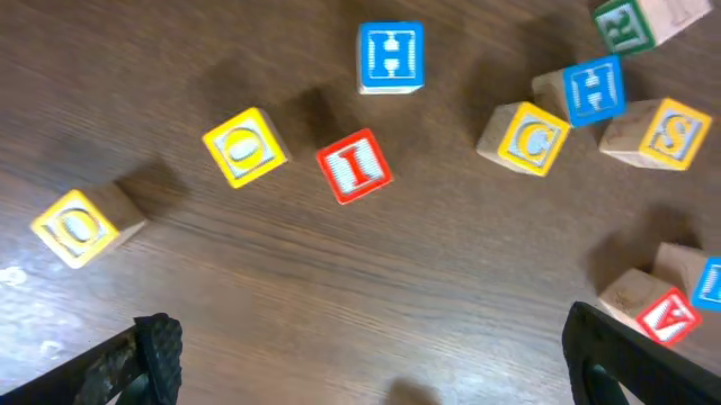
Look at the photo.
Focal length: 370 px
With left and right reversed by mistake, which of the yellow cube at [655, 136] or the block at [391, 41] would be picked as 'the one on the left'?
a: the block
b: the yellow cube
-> b: the yellow cube
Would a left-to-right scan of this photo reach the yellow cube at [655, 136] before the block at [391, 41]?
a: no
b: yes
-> a: no
